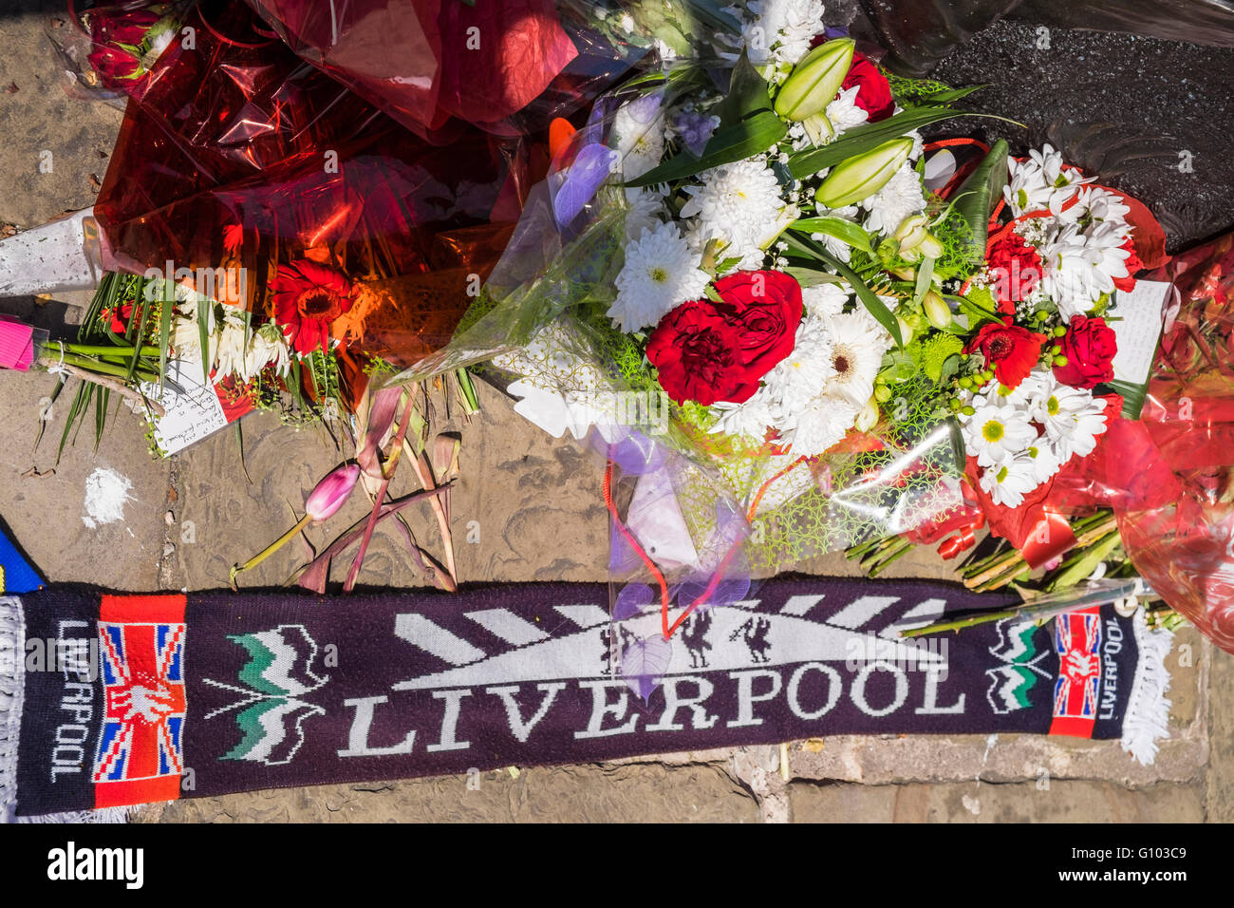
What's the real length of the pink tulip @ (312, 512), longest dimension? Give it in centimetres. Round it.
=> 18
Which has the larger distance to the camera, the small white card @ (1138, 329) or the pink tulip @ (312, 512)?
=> pink tulip
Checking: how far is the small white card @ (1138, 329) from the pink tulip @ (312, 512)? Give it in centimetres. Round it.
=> 82
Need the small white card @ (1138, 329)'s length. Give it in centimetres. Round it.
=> 9
